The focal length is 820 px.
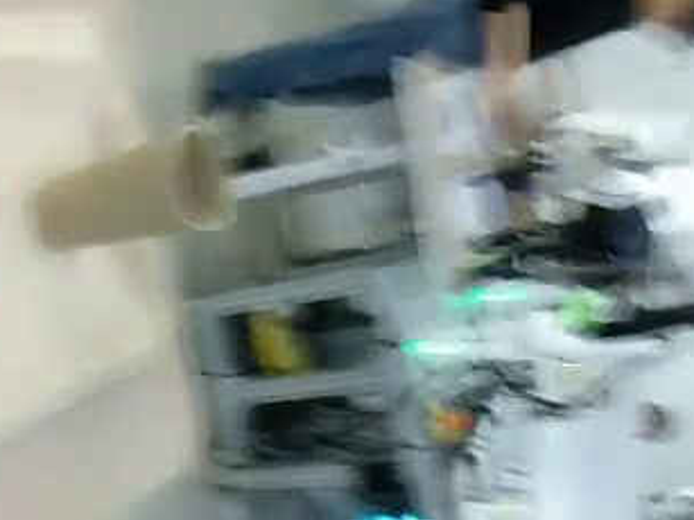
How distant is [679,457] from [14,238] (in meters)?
4.098

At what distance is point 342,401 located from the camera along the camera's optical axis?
2.472 metres

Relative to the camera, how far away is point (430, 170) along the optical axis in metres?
1.955

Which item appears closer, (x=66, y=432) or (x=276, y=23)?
(x=66, y=432)

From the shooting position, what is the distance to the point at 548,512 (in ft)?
7.244

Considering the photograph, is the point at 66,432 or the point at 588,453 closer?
the point at 66,432

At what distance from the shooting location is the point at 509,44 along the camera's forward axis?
239.3cm

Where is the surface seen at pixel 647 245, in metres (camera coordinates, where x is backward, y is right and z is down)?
(-0.644, 0.246, -0.016)

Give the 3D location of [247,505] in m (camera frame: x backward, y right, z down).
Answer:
(-2.600, -0.331, 0.801)

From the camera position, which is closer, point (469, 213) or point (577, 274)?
point (577, 274)

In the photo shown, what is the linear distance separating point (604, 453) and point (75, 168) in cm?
185.9

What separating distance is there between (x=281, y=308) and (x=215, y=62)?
0.911 m

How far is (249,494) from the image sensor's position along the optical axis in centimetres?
263.5

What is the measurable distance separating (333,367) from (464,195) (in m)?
0.670

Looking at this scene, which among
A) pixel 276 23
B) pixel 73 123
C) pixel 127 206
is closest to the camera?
pixel 127 206

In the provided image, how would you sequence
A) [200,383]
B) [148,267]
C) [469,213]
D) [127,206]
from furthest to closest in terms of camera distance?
[200,383]
[469,213]
[148,267]
[127,206]

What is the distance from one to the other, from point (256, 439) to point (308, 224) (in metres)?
1.134

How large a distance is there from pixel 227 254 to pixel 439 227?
1.009m

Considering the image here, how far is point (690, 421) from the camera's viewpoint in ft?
13.287

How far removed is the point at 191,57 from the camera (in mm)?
2684

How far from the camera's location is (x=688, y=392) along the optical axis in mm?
4076

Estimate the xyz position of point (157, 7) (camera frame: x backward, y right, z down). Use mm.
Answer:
(-2527, -608, -821)

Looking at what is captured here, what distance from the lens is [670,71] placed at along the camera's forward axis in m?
3.923
